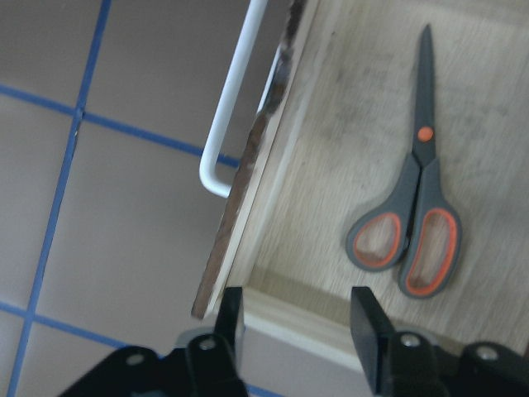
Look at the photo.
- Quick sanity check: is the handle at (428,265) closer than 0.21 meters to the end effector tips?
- Yes
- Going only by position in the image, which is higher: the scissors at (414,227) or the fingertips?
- The scissors at (414,227)
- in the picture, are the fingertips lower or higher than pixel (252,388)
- Higher
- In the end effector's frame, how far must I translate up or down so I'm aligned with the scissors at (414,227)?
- 2.6 centimeters up
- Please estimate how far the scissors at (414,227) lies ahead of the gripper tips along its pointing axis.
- About 11.3 centimeters
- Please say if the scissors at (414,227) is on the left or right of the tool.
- Right
